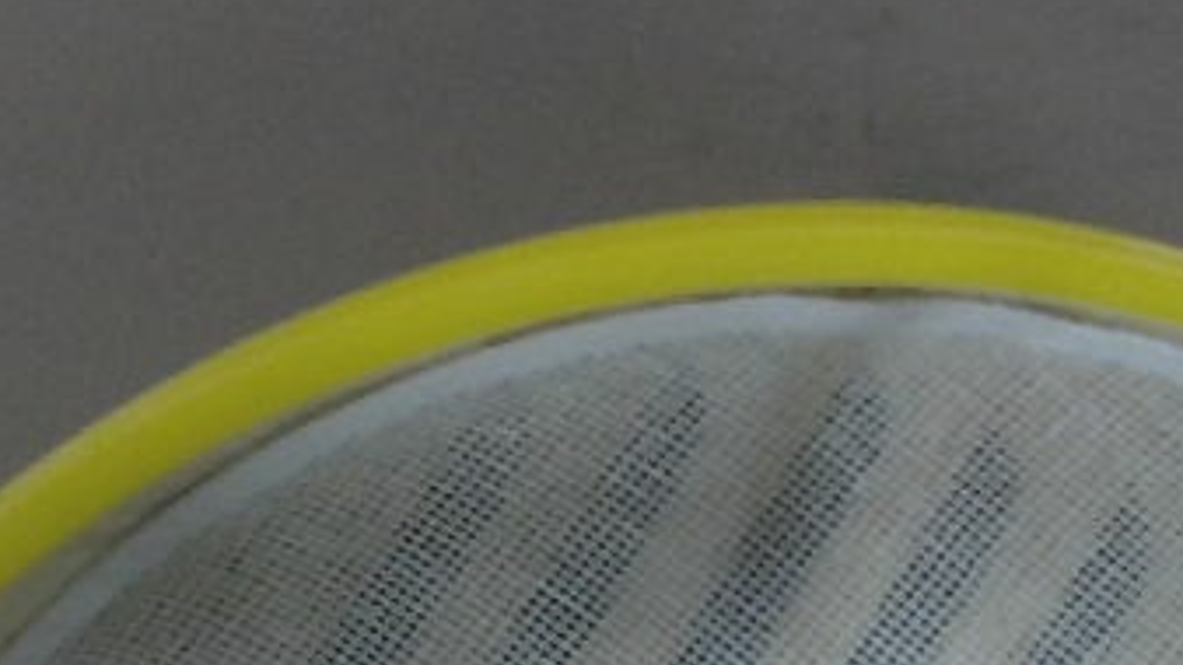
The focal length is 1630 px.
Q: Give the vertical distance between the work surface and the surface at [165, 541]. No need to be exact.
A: 4 centimetres.
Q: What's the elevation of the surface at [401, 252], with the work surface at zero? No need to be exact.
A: 0 centimetres.
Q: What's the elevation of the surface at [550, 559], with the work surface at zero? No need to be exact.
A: 3 centimetres.
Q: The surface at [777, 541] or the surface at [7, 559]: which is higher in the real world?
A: The surface at [7, 559].
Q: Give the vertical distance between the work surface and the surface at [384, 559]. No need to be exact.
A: 3 centimetres.
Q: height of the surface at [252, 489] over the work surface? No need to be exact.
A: 4 centimetres.
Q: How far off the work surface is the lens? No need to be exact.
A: 19 centimetres.
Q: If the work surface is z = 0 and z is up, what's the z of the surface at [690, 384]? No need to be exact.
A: 4 centimetres.
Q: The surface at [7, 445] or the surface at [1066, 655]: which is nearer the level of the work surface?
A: The surface at [7, 445].
